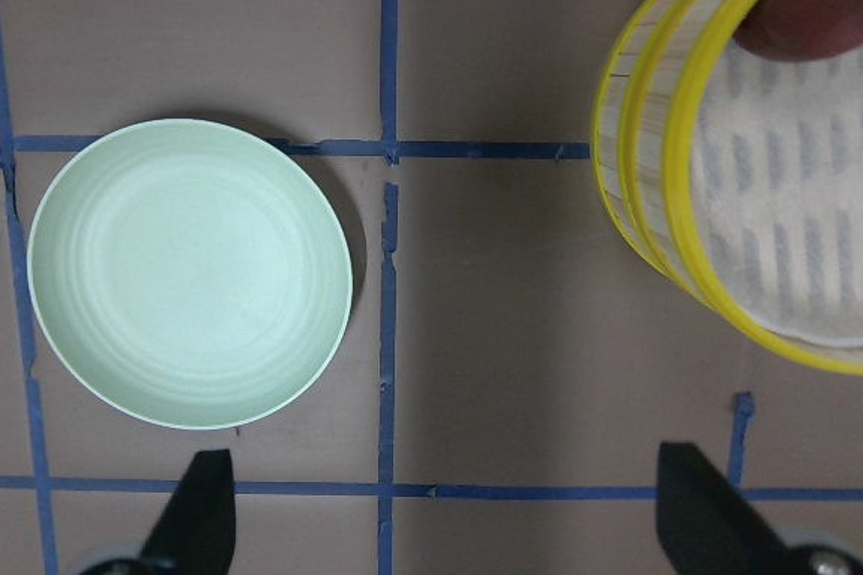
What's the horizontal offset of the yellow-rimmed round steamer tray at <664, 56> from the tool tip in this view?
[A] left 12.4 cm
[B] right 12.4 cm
B
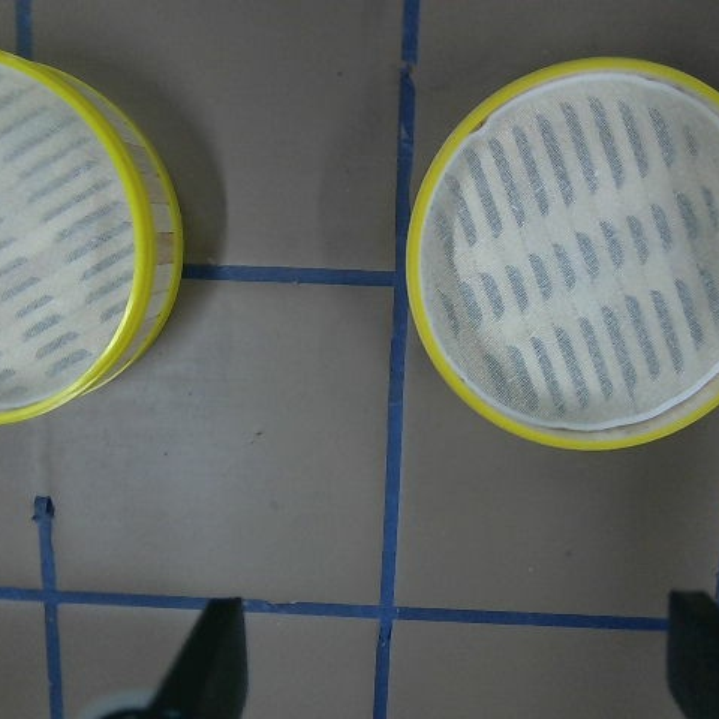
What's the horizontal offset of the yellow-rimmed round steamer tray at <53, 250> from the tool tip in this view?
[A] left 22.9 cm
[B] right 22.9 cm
A
